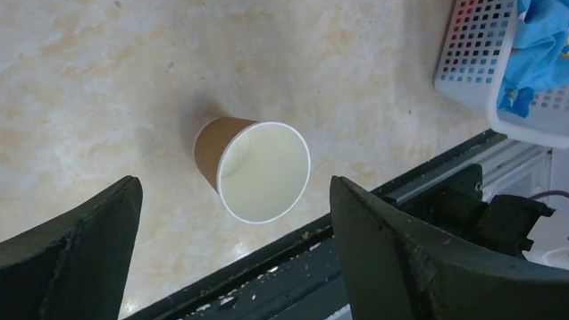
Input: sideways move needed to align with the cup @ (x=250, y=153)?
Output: Right: 1.7 cm.
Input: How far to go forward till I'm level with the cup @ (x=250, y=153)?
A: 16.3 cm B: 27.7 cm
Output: A
